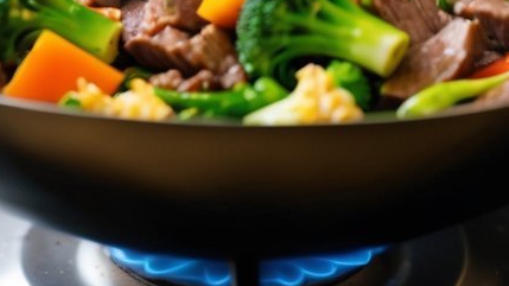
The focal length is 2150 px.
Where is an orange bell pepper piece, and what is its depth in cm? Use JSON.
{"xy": [58, 70], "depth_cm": 66.3}
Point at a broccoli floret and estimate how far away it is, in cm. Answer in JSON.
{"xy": [310, 17], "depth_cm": 66.2}
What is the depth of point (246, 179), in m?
0.587
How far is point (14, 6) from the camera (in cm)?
66.4
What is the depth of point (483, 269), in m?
0.687
